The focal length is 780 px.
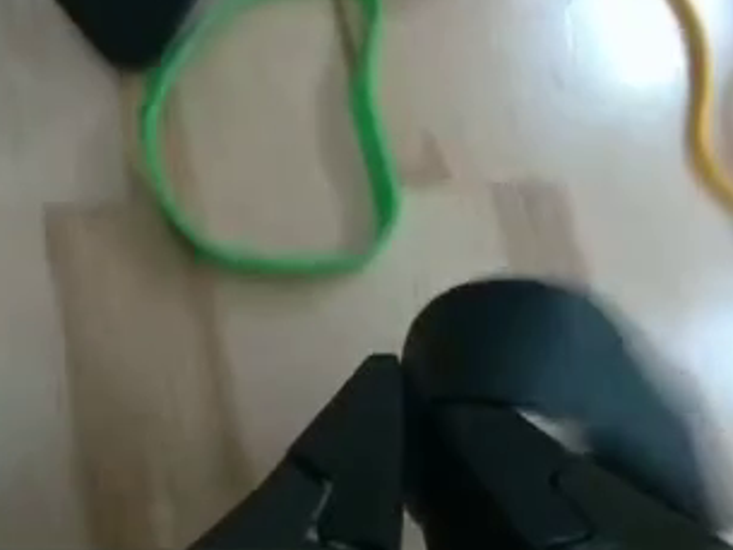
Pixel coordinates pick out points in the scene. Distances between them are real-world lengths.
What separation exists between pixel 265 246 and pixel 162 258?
0.058 feet

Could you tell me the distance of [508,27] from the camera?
17.2cm

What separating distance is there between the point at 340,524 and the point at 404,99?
0.348 feet

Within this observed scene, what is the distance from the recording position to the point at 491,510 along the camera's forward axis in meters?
0.067

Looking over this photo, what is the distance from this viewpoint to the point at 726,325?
0.169 meters

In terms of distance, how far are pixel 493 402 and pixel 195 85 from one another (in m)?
0.080

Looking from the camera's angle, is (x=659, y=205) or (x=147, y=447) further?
(x=659, y=205)

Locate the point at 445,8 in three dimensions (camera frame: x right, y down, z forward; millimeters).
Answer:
(17, -57, 166)

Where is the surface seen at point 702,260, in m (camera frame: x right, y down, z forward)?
(0.073, -0.003, 0.173)

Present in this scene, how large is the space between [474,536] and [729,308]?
0.121 meters

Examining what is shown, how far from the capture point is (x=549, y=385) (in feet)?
0.324

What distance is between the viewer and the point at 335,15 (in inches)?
6.06

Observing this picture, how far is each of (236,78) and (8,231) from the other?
0.048 metres

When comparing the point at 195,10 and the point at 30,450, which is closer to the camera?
the point at 30,450

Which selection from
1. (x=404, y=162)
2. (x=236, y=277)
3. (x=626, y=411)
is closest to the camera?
(x=626, y=411)

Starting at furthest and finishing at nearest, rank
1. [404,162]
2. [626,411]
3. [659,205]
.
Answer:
[659,205] > [404,162] > [626,411]

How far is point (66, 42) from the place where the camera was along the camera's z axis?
5.12 inches

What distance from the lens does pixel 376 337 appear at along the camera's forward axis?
13.6 centimetres

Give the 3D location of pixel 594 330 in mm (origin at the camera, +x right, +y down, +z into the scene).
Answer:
(32, 8, 111)

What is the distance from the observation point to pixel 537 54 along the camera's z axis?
0.566ft

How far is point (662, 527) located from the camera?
0.202ft

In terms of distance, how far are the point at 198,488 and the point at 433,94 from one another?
88mm
